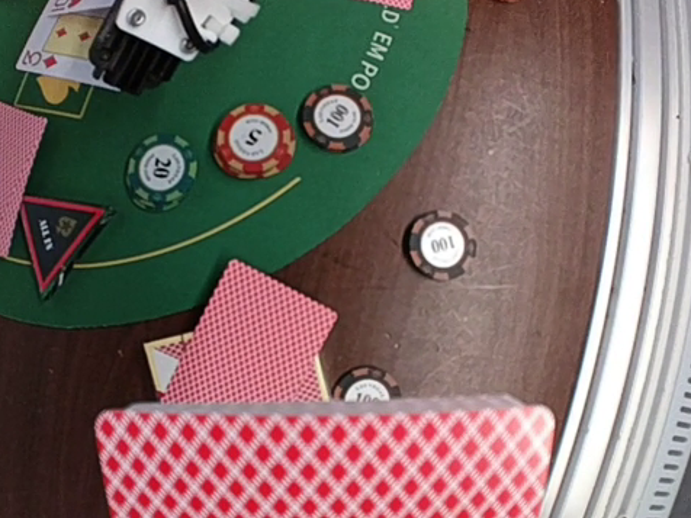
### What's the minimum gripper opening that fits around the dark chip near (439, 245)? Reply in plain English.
A gripper closing on the dark chip near (439, 245) needs an opening of about 4.0 cm.

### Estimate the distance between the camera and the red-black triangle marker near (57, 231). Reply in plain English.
Looking through the camera, the red-black triangle marker near (57, 231) is about 25.3 cm away.

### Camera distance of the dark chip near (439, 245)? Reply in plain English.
The dark chip near (439, 245) is at a depth of 27.0 cm.

